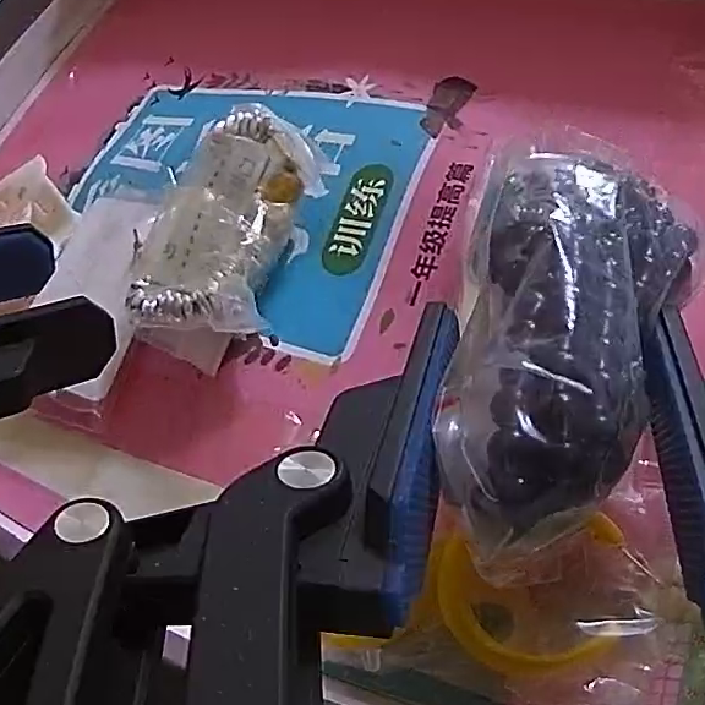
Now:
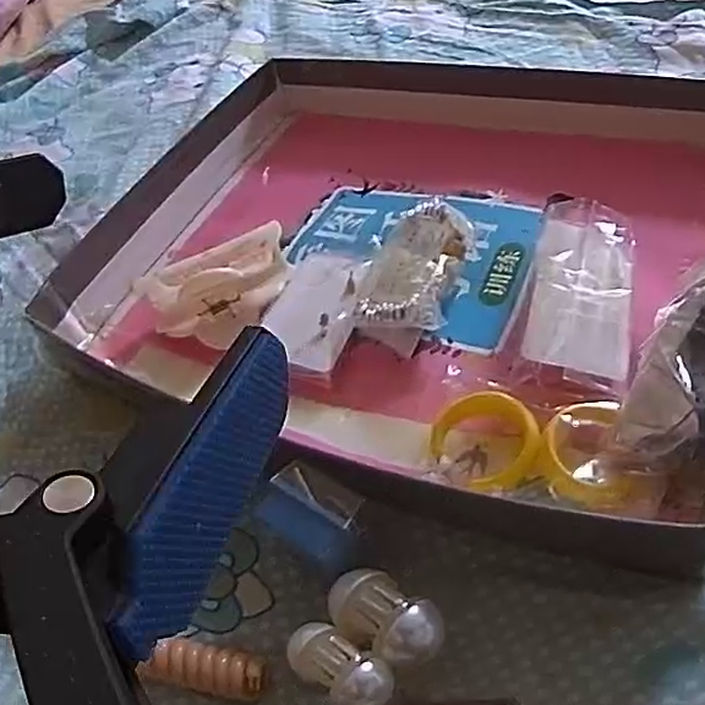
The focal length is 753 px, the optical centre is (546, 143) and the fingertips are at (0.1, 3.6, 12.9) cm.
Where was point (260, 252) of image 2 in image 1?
[18, 200]
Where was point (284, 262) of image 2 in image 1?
[67, 210]
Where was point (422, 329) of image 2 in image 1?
[228, 332]
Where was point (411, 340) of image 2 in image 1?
[215, 347]
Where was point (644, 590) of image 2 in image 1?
out of view
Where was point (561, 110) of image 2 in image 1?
out of view
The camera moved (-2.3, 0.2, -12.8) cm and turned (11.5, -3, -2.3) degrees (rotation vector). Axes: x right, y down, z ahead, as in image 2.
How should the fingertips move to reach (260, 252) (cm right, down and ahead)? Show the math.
Match in image 1: (18, 200)
Lens distortion: too large to triangulate
Depth by eye ≈ 30.9 cm
Right of the camera ≈ -12.5 cm
Down from the camera ≈ 4.7 cm
Offset = (right, down, depth) − fingertips = (-12.5, 4.7, 30.9) − (0.1, 3.6, 12.9) = (-12.6, 1.1, 18.0) cm
Between the fingers? no
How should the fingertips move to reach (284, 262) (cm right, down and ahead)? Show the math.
Match in image 1: (67, 210)
Lens distortion: too large to triangulate
Depth by eye ≈ 33.2 cm
Right of the camera ≈ -12.2 cm
Down from the camera ≈ 5.5 cm
Offset = (right, down, depth) − fingertips = (-12.2, 5.5, 33.2) − (0.1, 3.6, 12.9) = (-12.3, 1.9, 20.3) cm
Between the fingers? no
